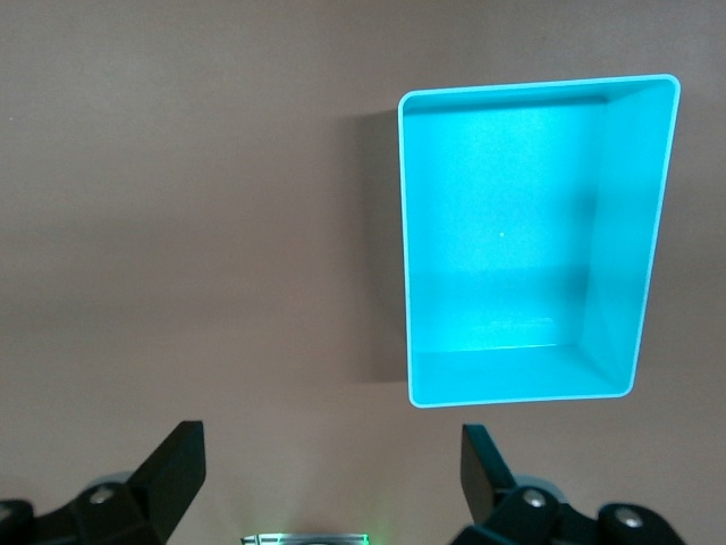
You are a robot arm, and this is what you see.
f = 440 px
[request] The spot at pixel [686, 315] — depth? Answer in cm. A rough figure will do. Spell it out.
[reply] fifty-three centimetres
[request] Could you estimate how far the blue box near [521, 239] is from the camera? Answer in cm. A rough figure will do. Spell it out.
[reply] fifty-one centimetres
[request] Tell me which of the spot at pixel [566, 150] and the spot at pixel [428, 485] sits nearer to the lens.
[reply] the spot at pixel [566, 150]
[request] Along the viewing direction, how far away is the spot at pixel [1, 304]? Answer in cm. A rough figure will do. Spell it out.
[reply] fifty-four centimetres
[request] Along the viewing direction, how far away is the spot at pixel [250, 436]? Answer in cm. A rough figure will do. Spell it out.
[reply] sixty centimetres
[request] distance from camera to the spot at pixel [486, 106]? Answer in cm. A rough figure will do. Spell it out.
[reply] forty-six centimetres
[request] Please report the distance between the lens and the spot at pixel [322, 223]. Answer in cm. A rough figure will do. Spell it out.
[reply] fifty centimetres
